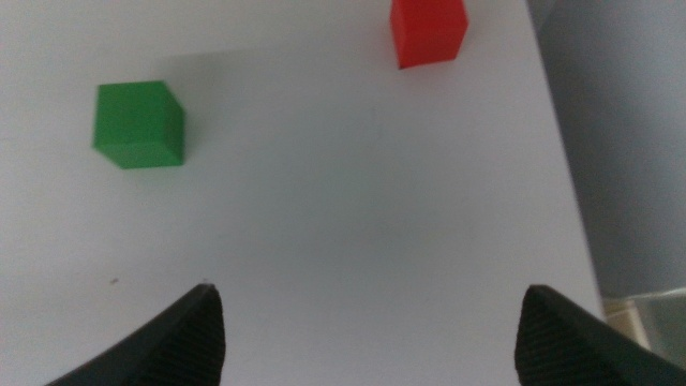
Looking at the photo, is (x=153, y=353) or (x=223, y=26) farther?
(x=223, y=26)

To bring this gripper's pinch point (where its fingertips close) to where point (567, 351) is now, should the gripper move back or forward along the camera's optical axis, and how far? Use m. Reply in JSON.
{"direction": "back", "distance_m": 0.024}

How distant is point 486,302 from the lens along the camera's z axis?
1.181 feet

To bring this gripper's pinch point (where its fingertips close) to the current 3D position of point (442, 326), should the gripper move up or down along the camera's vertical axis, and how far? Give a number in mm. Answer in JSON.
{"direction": "down", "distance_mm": 64}

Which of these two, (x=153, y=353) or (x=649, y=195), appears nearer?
(x=153, y=353)

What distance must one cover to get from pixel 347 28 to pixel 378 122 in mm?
95

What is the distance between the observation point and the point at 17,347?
357 millimetres

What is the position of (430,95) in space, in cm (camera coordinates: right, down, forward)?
(8.0, -8.4, 40.8)

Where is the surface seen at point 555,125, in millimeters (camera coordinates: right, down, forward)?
(180, -57, 399)

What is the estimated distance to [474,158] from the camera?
392 mm

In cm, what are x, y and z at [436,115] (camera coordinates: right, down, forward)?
(8.4, -6.7, 40.3)

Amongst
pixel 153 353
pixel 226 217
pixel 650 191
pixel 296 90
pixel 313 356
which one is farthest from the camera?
pixel 650 191

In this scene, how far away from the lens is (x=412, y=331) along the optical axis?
13.98 inches

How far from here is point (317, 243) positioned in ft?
1.230

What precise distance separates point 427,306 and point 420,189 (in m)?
0.091

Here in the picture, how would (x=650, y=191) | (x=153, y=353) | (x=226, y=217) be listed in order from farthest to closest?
(x=650, y=191) → (x=226, y=217) → (x=153, y=353)

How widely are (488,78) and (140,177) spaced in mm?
300

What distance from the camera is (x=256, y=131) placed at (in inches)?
15.89

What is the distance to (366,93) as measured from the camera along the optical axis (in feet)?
1.346

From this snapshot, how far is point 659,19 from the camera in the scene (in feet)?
1.436

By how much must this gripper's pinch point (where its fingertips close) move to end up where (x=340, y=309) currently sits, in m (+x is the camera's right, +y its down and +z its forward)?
(-0.004, 0.053, 0.242)

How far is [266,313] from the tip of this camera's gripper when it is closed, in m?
0.255

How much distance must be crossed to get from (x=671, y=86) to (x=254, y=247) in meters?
0.390

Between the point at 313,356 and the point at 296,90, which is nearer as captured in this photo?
the point at 313,356

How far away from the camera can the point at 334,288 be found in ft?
1.197

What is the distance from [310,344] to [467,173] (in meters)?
0.181

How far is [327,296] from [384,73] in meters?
0.194
